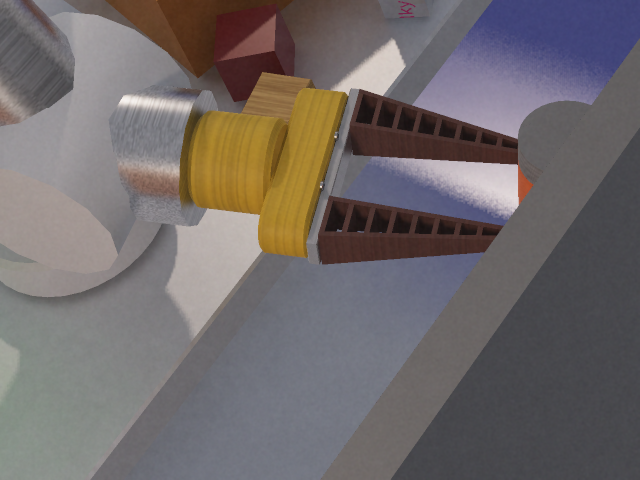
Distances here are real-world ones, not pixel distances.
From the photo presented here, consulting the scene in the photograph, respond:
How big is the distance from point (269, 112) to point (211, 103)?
13.0 centimetres

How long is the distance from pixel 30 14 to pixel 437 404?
0.452m

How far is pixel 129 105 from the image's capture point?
3.151 feet

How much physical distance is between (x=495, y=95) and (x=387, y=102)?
1042mm

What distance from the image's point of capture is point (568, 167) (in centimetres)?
61.4

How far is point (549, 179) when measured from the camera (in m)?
0.613

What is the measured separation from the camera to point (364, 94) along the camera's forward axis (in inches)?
38.70

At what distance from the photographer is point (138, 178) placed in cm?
95.4

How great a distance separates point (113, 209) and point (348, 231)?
122 mm

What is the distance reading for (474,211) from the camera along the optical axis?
1.925 m

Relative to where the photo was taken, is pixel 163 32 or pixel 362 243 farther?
pixel 163 32

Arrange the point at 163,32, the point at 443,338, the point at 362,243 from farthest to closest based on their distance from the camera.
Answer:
the point at 163,32 > the point at 362,243 > the point at 443,338

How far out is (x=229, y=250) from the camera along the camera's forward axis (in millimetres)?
1109

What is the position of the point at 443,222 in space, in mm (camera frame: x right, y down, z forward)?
(62, -9, 934)

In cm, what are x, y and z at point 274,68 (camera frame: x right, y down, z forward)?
(-2.8, -10.6, 115.1)

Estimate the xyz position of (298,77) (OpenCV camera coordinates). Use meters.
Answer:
(-0.013, -0.098, 1.127)

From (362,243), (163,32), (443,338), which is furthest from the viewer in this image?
(163,32)

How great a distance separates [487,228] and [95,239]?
0.203 metres

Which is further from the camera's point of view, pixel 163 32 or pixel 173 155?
pixel 163 32

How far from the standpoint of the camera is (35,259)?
1.011 metres

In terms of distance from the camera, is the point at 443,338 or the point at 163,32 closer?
the point at 443,338

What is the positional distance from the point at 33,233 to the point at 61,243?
0.64 inches

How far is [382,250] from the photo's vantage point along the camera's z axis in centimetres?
93.5
